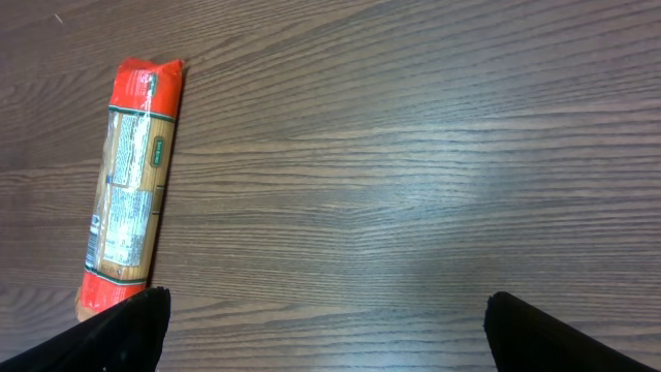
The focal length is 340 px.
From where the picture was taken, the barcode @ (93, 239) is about thirty-seven centimetres away.
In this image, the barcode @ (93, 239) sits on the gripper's left.
